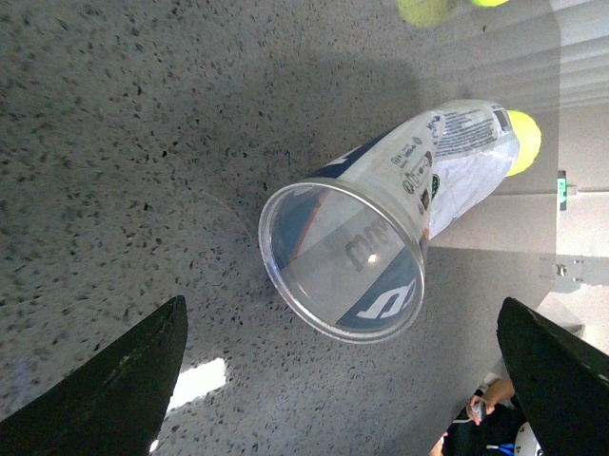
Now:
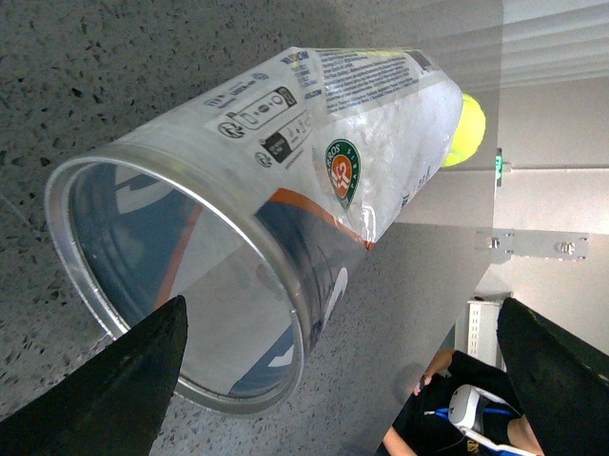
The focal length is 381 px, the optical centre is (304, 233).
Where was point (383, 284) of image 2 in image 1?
[447, 280]
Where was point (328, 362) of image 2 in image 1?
[403, 337]
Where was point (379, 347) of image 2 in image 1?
[444, 337]
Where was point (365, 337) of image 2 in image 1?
[433, 325]
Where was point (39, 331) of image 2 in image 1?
[237, 260]
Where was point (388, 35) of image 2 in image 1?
[450, 66]
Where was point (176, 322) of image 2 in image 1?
on the gripper
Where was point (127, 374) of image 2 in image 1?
on the gripper
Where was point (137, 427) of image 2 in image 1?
on the gripper
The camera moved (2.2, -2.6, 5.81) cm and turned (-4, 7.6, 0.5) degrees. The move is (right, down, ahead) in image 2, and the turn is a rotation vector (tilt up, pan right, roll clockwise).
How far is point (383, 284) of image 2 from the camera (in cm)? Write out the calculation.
In image 1: (447, 280)
Lens distortion: small
Corrected for the turn = (447, 280) rotated by (4, -7.6, -0.5) degrees = (391, 251)
Shift in y = 251 - 284 = -33 px
Pixels from centre = 251 - 233 = 18 px
Depth = (focal length * move down - pixels from centre * move ahead) / shift = (381 * (-2.6) - 18 * 5.81) / (-33) = (-990.6 - 104.58) / (-33) = -1095.18 / (-33) = 33.2 cm
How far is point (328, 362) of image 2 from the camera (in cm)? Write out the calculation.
In image 1: (403, 337)
Lens distortion: small
Corrected for the turn = (403, 337) rotated by (4, -7.6, -0.5) degrees = (350, 306)
Shift in y = 306 - 362 = -56 px
Pixels from centre = 306 - 233 = 73 px
Depth = (focal length * move down - pixels from centre * move ahead) / shift = (381 * (-2.6) - 73 * 5.81) / (-56) = (-990.6 - 424.13) / (-56) = -1414.73 / (-56) = 25.3 cm
